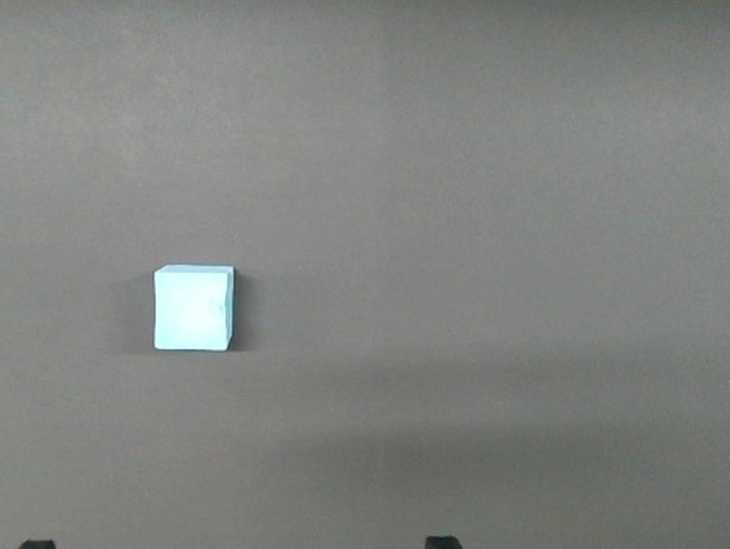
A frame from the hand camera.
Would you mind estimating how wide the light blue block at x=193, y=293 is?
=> around 6.0 centimeters
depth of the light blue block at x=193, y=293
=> around 49.8 centimeters
